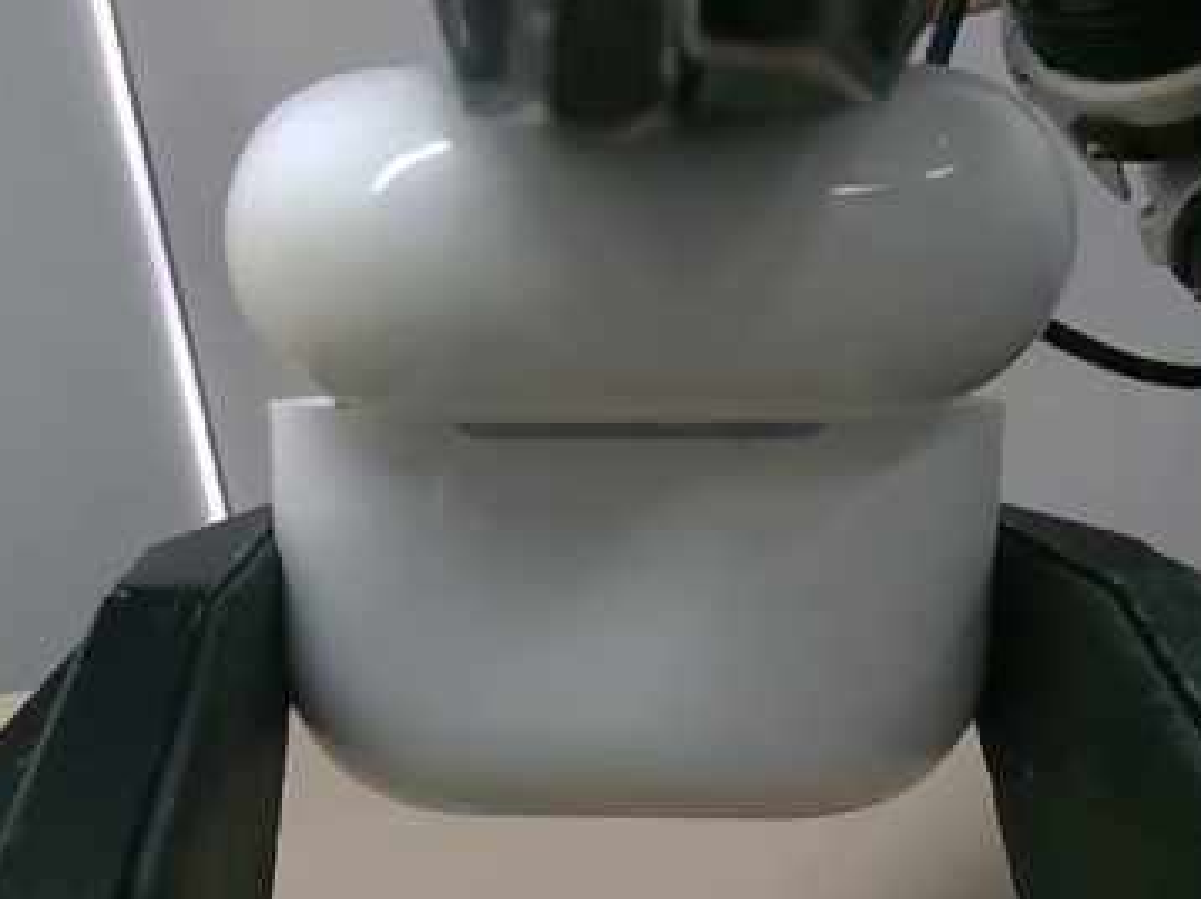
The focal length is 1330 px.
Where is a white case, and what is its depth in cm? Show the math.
Pixel: (639, 481)
Endpoints: (268, 441), (999, 446)
Size in the image = sqrt((999 - 268)**2 + (446 - 441)**2) = 731 px
True size ~ 4.7 cm
Depth = focal length * true size / size in the image = 1330 * 4.7 / 731 = 8.6 cm
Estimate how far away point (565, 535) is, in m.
0.083
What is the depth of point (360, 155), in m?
0.072
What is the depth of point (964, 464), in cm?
8.3
